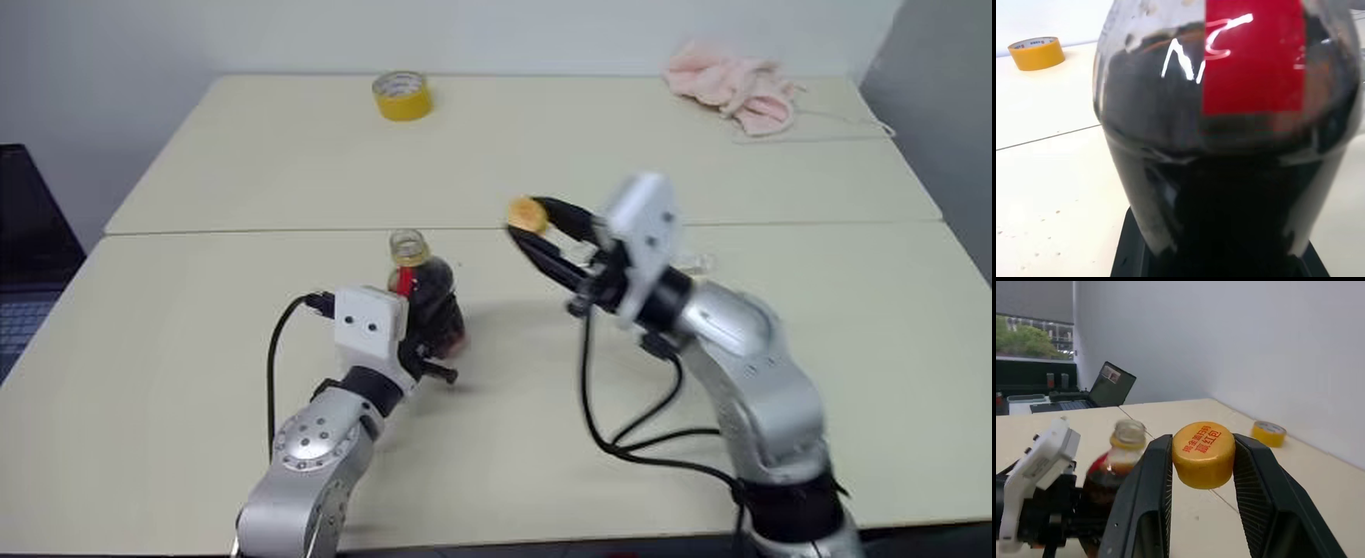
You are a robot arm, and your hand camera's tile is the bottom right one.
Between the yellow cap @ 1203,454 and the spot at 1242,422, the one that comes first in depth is the yellow cap @ 1203,454.
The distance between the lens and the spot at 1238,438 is 3.7 inches.
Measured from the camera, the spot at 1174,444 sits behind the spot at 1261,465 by 0.9 inches.
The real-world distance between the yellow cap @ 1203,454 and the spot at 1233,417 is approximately 29.9 inches.
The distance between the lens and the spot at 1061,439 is 6.9 inches.
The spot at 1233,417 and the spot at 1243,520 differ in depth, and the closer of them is the spot at 1243,520.
